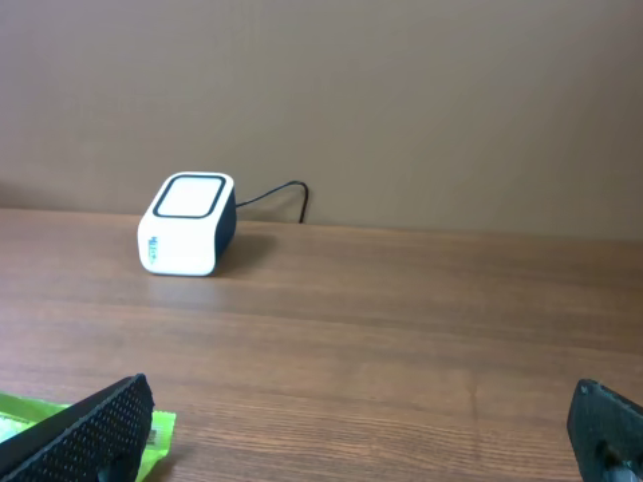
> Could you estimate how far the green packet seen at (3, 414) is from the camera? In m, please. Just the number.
0.281
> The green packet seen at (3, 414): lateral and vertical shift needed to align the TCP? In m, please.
0.234 left, 0.149 down
